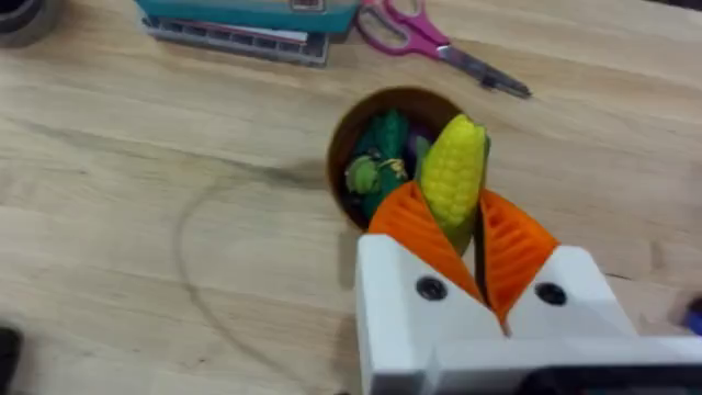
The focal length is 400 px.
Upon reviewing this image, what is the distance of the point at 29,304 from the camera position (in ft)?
1.335

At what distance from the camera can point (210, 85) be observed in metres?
0.459

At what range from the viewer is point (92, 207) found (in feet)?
1.401

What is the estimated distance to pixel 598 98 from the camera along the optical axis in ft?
1.566

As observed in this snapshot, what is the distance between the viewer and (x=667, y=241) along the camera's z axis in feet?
1.466

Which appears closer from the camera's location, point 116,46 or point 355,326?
point 355,326

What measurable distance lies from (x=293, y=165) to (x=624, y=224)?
37.8cm

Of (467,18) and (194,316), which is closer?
(194,316)

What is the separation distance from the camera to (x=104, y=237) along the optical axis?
1.384 ft

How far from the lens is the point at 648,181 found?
459 mm

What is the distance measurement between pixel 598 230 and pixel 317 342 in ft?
1.092

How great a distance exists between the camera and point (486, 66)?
471 millimetres

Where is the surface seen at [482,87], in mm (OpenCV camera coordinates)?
(159, -136, 474)

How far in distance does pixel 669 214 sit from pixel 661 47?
0.691ft

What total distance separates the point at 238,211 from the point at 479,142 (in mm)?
317

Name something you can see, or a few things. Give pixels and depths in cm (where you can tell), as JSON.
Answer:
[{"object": "vegetable", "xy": [452, 169], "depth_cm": 17.2}, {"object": "bucket", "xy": [351, 122]}, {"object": "teal box", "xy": [247, 17], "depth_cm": 42.7}]

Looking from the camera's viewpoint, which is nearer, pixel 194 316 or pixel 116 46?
pixel 194 316

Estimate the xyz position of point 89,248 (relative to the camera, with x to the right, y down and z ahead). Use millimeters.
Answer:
(-271, 49, 419)
